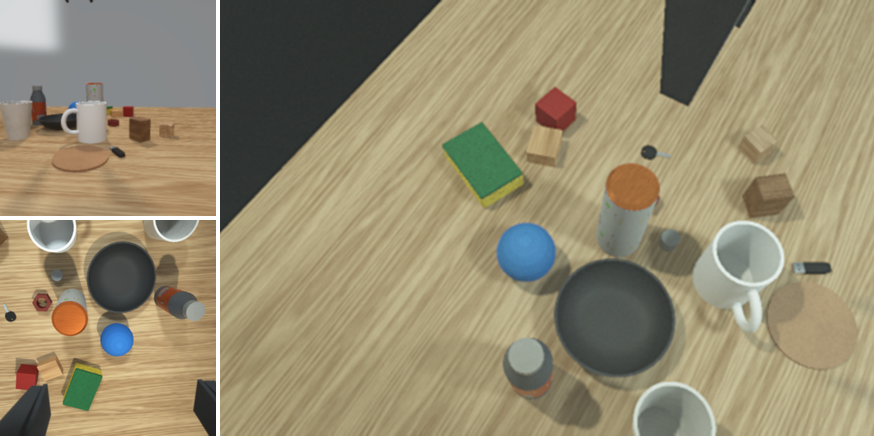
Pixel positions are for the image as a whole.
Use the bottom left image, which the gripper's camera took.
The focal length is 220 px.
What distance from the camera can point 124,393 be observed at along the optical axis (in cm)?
51.9

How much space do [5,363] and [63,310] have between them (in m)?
0.244

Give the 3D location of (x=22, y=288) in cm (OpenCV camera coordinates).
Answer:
(-16.7, -7.8, 41.5)

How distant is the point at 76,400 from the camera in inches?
18.65

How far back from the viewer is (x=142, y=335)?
0.478 m

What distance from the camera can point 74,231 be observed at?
1.045 ft

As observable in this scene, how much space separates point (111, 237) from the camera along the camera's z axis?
1.339ft

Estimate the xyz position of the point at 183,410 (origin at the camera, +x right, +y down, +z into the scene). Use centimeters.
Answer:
(18.9, 20.7, 55.7)

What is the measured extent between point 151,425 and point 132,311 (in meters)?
0.307

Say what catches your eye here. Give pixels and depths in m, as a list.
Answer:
- nut (38,306): 0.418 m
- mug (52,234): 0.389 m
- bowl (121,277): 0.429 m
- can (70,313): 0.307 m
- bottle (179,303): 0.358 m
- ball (116,339): 0.404 m

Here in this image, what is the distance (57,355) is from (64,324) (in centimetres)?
17.7

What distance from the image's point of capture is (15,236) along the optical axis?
1.266 ft

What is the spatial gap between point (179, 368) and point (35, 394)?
48.0 centimetres

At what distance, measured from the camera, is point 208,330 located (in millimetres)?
494

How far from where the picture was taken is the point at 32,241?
392mm

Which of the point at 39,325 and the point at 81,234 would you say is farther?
the point at 39,325
